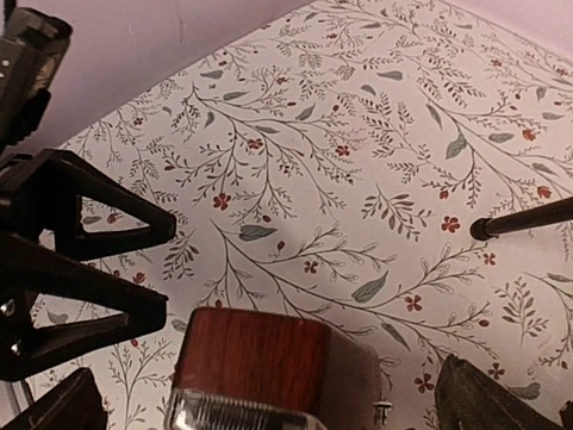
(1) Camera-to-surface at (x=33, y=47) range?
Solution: Approximately 4.7 inches
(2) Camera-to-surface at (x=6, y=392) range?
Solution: Approximately 11.2 inches
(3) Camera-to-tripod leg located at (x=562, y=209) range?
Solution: Approximately 7.7 inches
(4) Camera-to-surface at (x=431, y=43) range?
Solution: Approximately 18.8 inches
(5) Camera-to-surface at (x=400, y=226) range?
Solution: Approximately 13.2 inches
